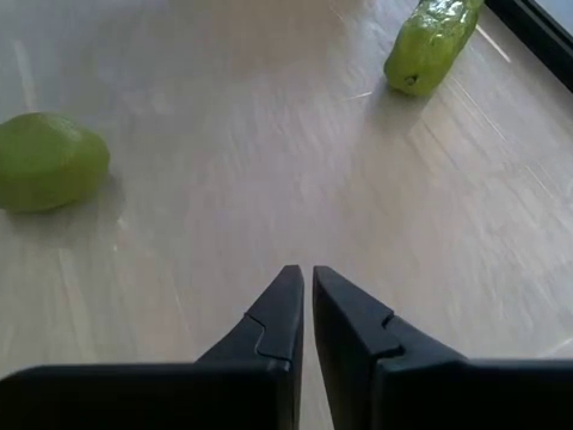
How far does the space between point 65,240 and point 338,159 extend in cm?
15.6

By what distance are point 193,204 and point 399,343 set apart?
16.2 cm

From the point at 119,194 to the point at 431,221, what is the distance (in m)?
0.175

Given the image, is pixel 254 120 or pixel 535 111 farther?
pixel 535 111

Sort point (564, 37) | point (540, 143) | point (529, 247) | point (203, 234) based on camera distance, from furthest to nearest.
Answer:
point (564, 37) → point (540, 143) → point (529, 247) → point (203, 234)

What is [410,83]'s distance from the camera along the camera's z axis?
25.3cm

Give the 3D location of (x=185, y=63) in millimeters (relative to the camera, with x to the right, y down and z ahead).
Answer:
(-67, -101, 256)

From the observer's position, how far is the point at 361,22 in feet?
1.000

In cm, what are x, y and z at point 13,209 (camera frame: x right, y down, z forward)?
(-12.7, -0.3, 17.5)

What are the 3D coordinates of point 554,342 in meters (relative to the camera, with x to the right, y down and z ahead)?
(0.139, 0.066, 0.203)

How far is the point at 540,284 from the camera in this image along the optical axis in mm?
218

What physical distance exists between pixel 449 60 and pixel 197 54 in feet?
0.543

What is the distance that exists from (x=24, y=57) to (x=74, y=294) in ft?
0.536

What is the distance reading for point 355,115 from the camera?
0.840 feet

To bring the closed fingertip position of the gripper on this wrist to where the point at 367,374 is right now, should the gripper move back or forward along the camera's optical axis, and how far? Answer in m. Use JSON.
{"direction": "back", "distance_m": 0.048}

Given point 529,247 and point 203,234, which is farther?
point 529,247

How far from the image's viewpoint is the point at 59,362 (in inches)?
6.40

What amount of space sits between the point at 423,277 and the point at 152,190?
0.502 feet

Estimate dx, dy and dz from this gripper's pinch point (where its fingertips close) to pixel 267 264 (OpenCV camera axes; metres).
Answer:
(-0.017, 0.007, 0.089)

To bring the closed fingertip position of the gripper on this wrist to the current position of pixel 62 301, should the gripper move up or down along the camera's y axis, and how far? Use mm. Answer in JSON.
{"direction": "down", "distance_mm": 21}

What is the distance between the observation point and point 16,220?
0.189m

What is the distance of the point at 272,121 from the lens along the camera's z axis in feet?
0.799

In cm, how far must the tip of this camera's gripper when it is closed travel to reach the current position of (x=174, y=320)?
9.6

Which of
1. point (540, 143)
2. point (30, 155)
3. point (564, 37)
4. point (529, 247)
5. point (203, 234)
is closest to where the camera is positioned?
point (30, 155)

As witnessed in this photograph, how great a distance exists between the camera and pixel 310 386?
175 millimetres

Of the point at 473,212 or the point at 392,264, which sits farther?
the point at 473,212

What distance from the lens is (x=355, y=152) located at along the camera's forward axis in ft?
0.794
